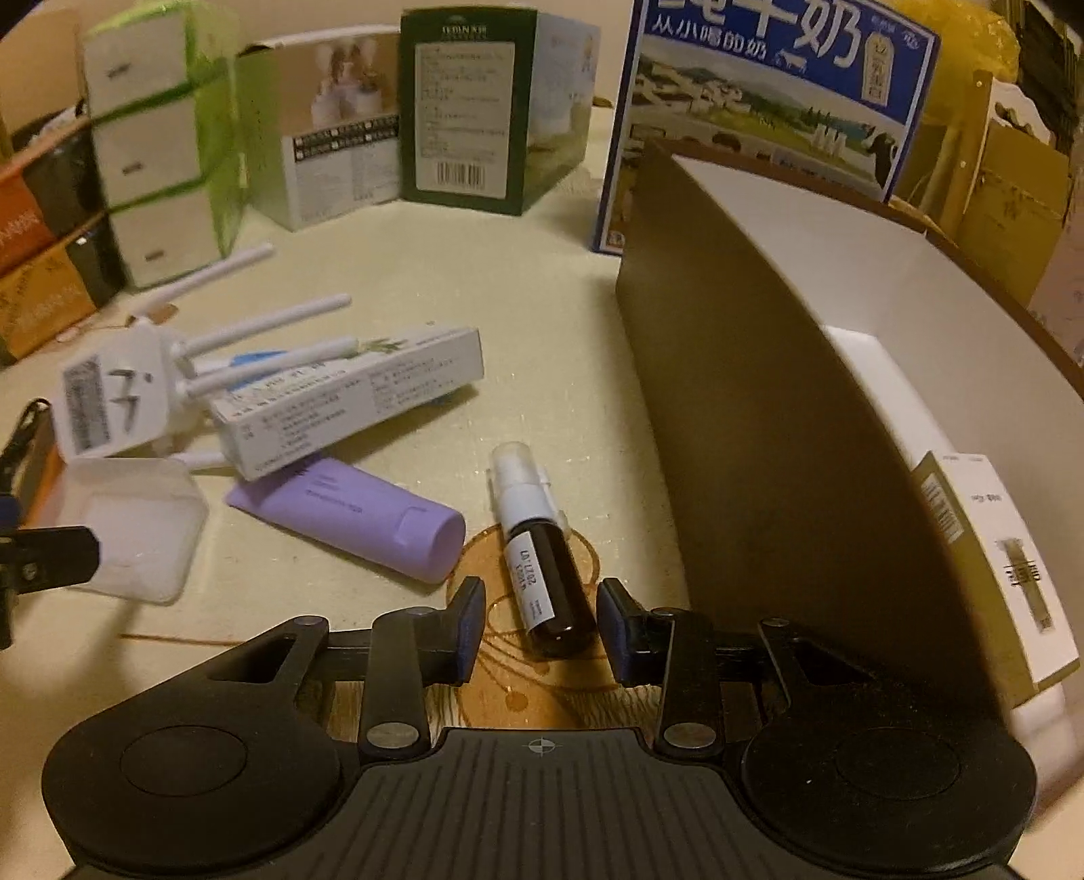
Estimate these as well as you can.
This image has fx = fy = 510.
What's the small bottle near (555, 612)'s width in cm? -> 2.3
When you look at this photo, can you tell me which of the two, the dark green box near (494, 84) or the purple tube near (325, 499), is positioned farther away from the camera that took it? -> dark green box
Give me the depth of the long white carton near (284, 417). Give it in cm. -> 18.0
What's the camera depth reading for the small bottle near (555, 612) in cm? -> 15.9
